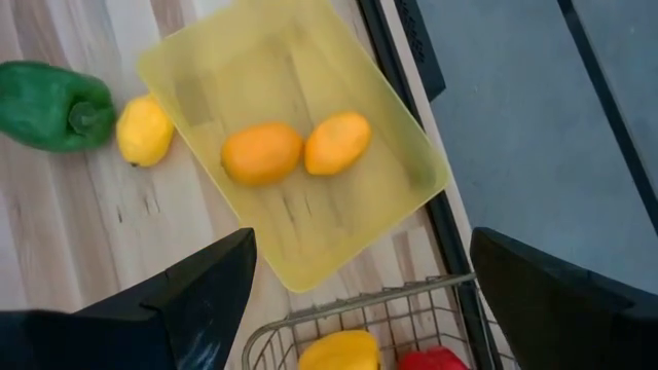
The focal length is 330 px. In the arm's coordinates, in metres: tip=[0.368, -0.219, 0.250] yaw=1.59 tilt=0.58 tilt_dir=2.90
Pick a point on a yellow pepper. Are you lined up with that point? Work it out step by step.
Yellow pepper: pixel (345, 350)
Spot straight below the gripper: (305, 251)
Error right in the picture ≈ 0.030 m
Error up in the picture ≈ -0.083 m
Picture right, in the arm's axes = (cos(yaw), sin(yaw)) = (cos(1.59), sin(1.59)) = (-0.019, 1.000)
Picture up, in the arm's axes = (-sin(yaw), cos(yaw)) = (-1.000, -0.019)
Move = error right · picture right + error up · picture up = 0.030 · (-0.019, 1.000) + (-0.083) · (-1.000, -0.019) = (0.082, 0.032) m
Goal = tip + move = (0.368, -0.219) + (0.082, 0.032) = (0.450, -0.187) m
Distance to move = √(0.082² + 0.032²) = 0.088 m
Lined up (within 0.02 m)? 0.088 ≥ 0.02, so no
